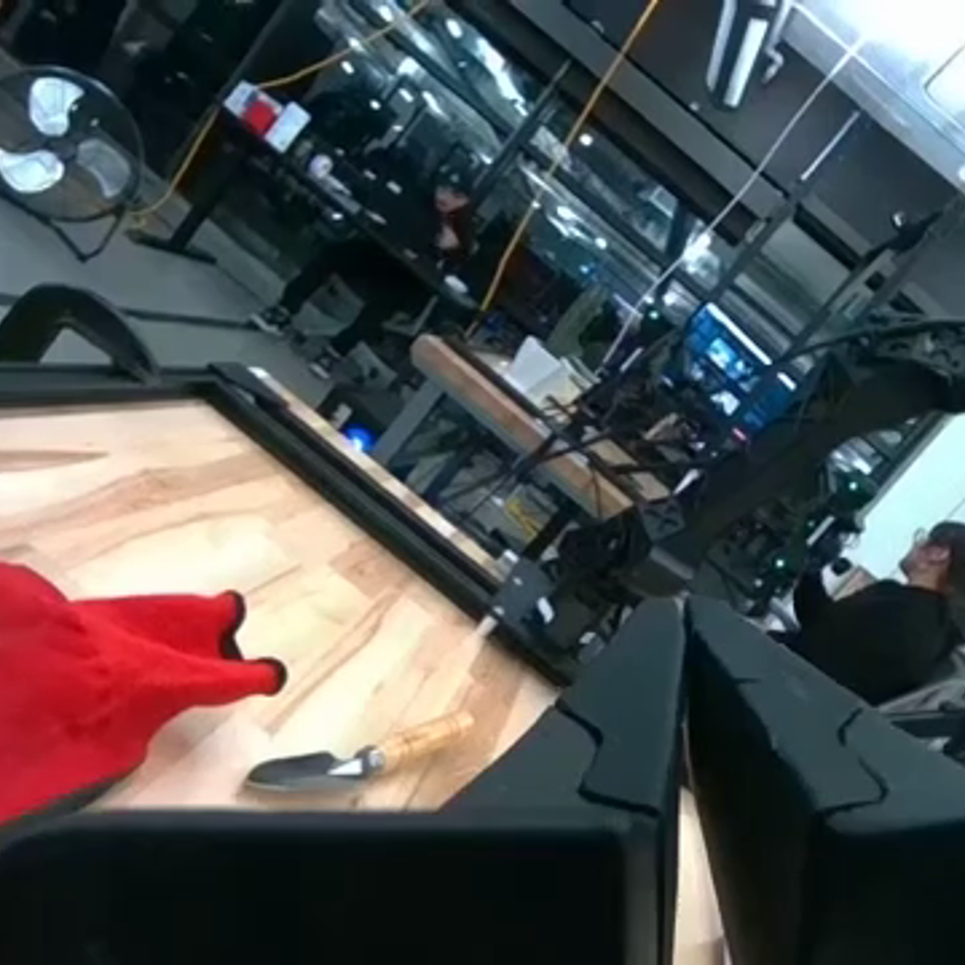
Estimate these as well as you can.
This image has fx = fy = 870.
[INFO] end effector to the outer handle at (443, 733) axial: 13 inches
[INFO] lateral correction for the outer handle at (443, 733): Left
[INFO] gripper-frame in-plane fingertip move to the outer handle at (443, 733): Left 4 inches, then down 10 inches
